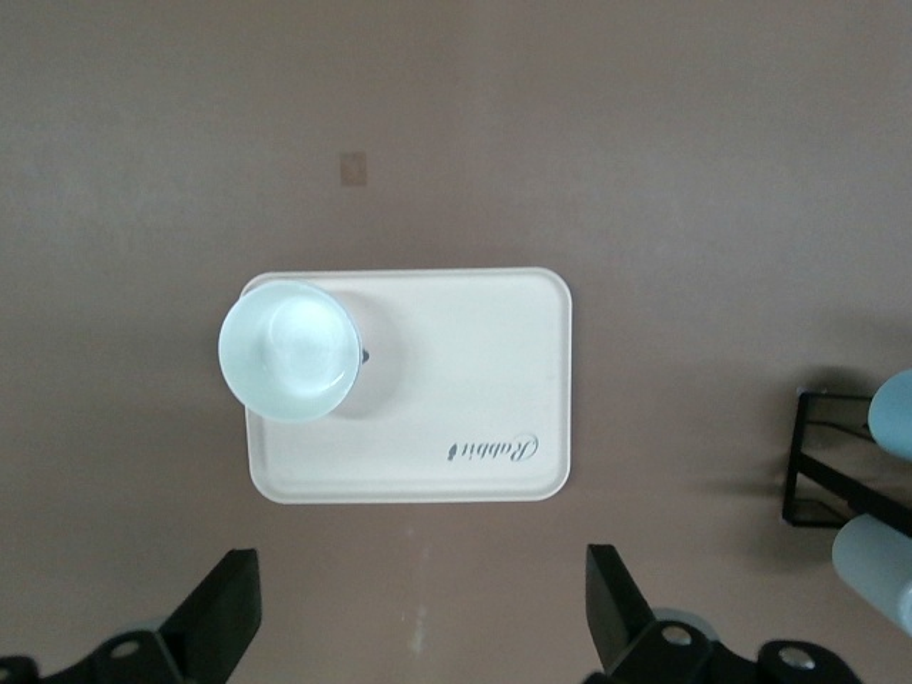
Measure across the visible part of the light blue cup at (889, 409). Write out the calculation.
Physical span ≈ 5.7 cm
Edges: (889, 379), (889, 452)
Span in pixels = 452 − 379 = 73 px
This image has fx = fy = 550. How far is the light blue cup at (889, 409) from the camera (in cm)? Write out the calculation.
Depth = focal length × physical span ÷ span in pixels = 550 × 5.7 ÷ 73 = 42.9 cm
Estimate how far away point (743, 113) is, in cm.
48.9
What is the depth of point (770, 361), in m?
0.520
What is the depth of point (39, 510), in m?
0.549
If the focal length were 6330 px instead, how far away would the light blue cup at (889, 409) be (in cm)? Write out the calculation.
Depth = focal length × physical span ÷ span in pixels = 6330 × 5.7 ÷ 73 = 494.3 cm
